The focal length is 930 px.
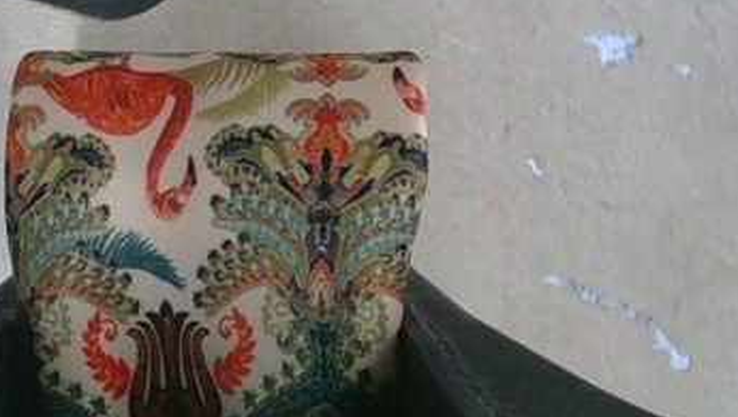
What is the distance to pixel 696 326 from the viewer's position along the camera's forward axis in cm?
17.0

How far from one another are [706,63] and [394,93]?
0.069 meters

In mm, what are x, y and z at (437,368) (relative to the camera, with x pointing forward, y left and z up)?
(94, -6, -16)

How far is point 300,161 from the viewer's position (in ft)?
0.356

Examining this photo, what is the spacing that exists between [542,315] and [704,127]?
0.041 meters

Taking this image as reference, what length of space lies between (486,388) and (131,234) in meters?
0.044

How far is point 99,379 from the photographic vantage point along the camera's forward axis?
108 mm

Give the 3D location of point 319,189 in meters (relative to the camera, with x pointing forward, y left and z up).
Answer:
(0.108, 0.006, 0.002)

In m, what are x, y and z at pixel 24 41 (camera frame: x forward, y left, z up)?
(0.139, 0.054, 0.026)

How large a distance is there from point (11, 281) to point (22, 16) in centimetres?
4.6

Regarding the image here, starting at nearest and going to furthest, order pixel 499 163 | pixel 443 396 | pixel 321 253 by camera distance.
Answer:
pixel 443 396 < pixel 321 253 < pixel 499 163

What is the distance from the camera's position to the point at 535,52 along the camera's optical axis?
0.153m

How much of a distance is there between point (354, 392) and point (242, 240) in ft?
0.074

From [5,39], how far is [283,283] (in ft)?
0.214

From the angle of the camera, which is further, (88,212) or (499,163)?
(499,163)

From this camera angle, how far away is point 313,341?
110 millimetres

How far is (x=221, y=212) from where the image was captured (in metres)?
0.107

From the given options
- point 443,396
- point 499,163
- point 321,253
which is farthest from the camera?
point 499,163

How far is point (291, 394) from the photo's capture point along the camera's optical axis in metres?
0.111

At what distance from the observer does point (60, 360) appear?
0.107 metres

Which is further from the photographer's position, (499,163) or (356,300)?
(499,163)

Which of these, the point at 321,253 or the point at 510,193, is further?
the point at 510,193

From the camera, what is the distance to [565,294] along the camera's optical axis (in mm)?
164
